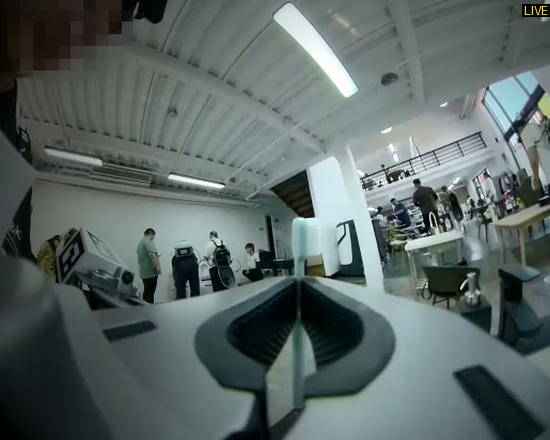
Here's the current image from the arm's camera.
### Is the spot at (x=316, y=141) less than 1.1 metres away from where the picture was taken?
no

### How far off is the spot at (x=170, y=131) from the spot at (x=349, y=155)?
approx. 2.82 metres

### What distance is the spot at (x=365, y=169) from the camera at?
approx. 6.47 metres

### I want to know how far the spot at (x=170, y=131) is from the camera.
approx. 1.98 metres

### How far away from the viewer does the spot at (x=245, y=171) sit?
approx. 3.44 metres

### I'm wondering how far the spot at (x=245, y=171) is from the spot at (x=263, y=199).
approx. 1.41 metres

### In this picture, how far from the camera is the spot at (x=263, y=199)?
approx. 4.74 metres

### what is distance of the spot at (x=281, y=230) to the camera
approx. 5.13 metres

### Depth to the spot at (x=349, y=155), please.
approx. 2.32 metres

